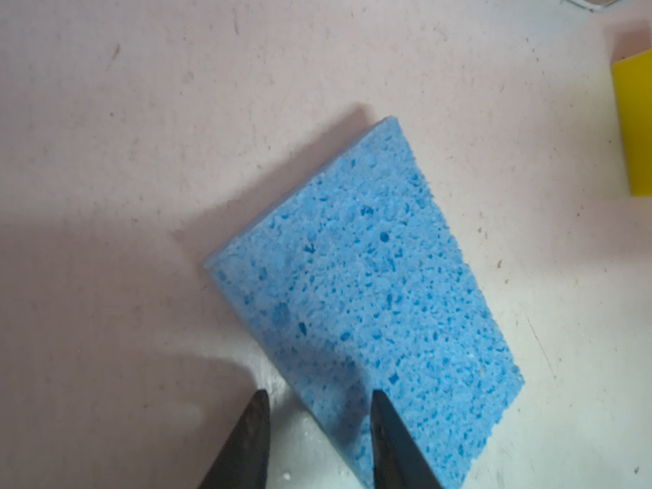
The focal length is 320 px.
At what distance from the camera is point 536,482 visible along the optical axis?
0.559 ft

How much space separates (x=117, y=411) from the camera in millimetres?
83

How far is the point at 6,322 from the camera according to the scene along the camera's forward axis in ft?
0.236

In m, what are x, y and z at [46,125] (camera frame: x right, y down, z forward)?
(-0.067, -0.027, 0.073)

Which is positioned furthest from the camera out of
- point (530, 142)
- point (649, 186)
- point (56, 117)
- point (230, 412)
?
point (649, 186)

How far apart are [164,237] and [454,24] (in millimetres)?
142

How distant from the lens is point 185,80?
87 millimetres

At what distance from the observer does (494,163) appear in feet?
0.489

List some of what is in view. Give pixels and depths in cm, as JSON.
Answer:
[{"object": "blue sponge", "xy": [358, 295], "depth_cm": 10.2}, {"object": "tabletop", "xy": [57, 148], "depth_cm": 7.4}]

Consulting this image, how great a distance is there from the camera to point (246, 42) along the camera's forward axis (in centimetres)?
9.4

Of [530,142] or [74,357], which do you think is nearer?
[74,357]

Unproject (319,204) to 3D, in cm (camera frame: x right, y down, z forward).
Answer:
(-0.2, -1.2, 9.5)

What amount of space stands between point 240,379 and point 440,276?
0.248 ft

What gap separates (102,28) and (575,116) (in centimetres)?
22.8

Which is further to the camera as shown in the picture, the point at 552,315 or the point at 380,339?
the point at 552,315

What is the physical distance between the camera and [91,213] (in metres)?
0.078

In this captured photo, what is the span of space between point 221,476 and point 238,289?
0.037m

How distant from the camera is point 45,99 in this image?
73 mm
